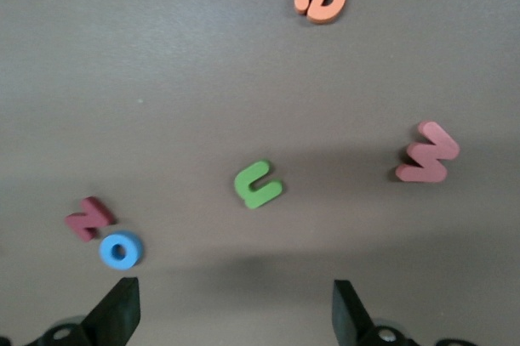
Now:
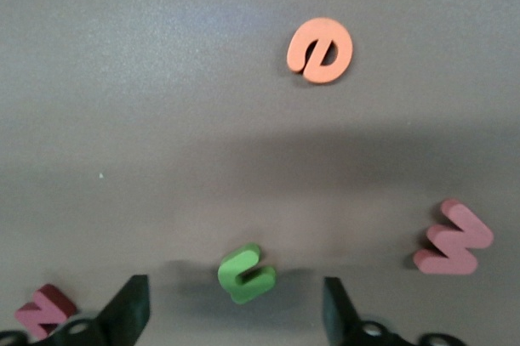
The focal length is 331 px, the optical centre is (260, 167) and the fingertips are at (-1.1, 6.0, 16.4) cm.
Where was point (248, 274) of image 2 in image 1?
[260, 185]
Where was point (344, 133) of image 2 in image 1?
[339, 65]
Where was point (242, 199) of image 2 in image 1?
[256, 121]
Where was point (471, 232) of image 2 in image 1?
[442, 145]
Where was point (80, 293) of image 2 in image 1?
[119, 203]
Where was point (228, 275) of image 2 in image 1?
[243, 183]
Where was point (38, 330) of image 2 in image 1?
[83, 233]
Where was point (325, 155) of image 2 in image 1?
[324, 84]
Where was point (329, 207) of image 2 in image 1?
[327, 128]
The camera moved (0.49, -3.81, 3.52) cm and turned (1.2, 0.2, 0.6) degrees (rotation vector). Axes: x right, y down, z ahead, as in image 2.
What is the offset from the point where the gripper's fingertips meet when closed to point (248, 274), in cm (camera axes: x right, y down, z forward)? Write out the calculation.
Same point in image 1: (260, 185)
Lens distortion: small
Without the rotation = (260, 185) rotated by (-1.2, -0.2, -0.6) degrees = (259, 192)
Shift in y = 192 - 274 = -82 px
Pixels from centre = 192 - 167 = 25 px
Depth = (focal length * move down - pixels from centre * move ahead) / shift = (331 * (-3.81) - 25 * 3.52) / (-82) = (-1261.11 - 88) / (-82) = -1349.11 / (-82) = 16.5 cm
Right of the camera = (x - centre x) * depth / focal length = (248 - 260) * 16.5 / 331 = -0.6 cm
Down from the camera = (y - centre y) * depth / focal length = (274 - 167) * 16.5 / 331 = 5.3 cm
Offset = (right, down, depth) - fingertips = (-0.6, 5.3, 16.5) - (-1.1, 6.0, 16.4) = (0.5, -0.7, 0.1) cm
If I closed now, would that point be between the fingertips? yes
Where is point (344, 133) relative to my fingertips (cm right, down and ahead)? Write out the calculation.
Same point in image 1: (339, 65)
Lens distortion: small
Without the rotation = (339, 65) rotated by (-1.2, -0.2, -0.6) degrees = (336, 72)
Shift in y = 72 - 133 = -61 px
Pixels from centre = 72 - 167 = -95 px
Depth = (focal length * move down - pixels from centre * move ahead) / shift = (331 * (-3.81) - (-95) * 3.52) / (-61) = (-1261.11 - (-334.4)) / (-61) = -926.71 / (-61) = 15.2 cm
Right of the camera = (x - centre x) * depth / focal length = (344 - 260) * 15.2 / 331 = 3.9 cm
Down from the camera = (y - centre y) * depth / focal length = (133 - 167) * 15.2 / 331 = -1.6 cm
Offset = (right, down, depth) - fingertips = (3.9, -1.6, 15.2) - (-1.1, 6.0, 16.4) = (5.0, -7.6, -1.2) cm
If I closed now, would that point be between the fingertips? no
